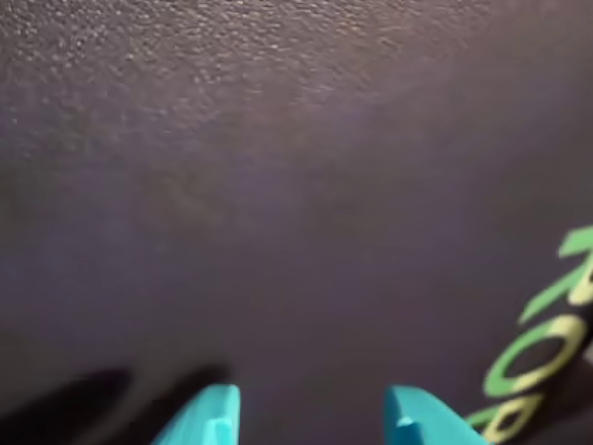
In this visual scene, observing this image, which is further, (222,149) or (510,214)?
(510,214)

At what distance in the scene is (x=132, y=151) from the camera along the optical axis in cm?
9.8

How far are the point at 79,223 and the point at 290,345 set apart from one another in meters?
0.078

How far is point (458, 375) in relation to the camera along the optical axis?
0.695 feet

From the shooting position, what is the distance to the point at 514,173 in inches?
6.46

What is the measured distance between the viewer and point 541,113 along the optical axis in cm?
15.7

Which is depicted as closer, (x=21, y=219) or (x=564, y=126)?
(x=21, y=219)

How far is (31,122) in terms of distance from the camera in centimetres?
8.5

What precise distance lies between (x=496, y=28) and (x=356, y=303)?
0.077 meters

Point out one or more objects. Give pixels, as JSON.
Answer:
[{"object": "lettering", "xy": [582, 293]}]

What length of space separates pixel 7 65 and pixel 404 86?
0.086 m

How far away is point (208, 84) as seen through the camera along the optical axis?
101mm

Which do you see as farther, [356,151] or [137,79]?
[356,151]

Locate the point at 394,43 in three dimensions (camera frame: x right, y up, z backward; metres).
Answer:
(0.020, 0.038, -0.120)

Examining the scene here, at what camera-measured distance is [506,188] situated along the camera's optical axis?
16.6cm

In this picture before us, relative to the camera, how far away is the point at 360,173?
0.133 m

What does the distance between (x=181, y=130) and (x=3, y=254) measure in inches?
1.76

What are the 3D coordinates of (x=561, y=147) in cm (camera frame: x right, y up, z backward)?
(7.7, 2.1, -16.9)
